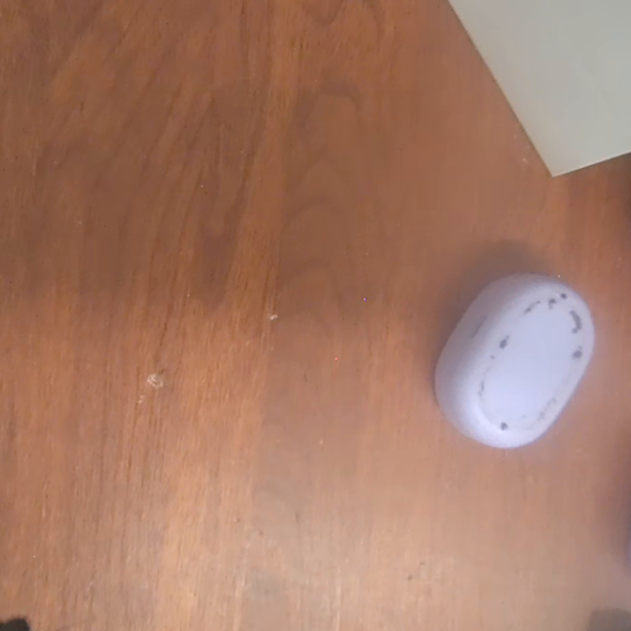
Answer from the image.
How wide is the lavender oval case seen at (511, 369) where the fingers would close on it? About 4cm, judging by the image.
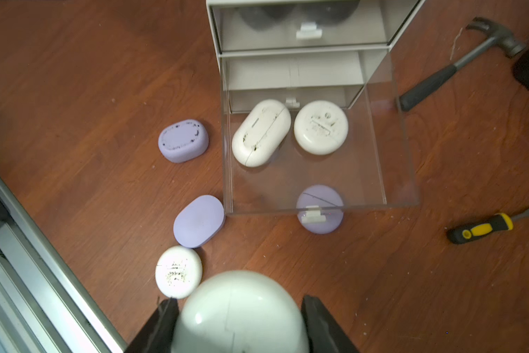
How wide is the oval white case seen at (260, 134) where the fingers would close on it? About 4cm, judging by the image.
